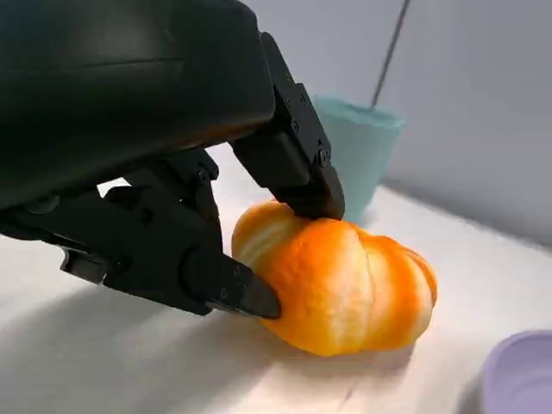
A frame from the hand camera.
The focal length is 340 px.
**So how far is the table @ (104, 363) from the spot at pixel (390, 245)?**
Around 135 mm.

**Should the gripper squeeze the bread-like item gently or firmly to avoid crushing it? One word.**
Gently

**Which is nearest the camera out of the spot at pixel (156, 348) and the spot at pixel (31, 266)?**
The spot at pixel (156, 348).

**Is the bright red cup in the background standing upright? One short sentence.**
The cup in the background is upright, but it's pale teal, not red.

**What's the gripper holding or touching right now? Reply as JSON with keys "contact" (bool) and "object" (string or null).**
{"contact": true, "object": "orange-brown bread roll-like item"}

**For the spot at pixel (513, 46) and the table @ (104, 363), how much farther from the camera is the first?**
Around 223 mm.

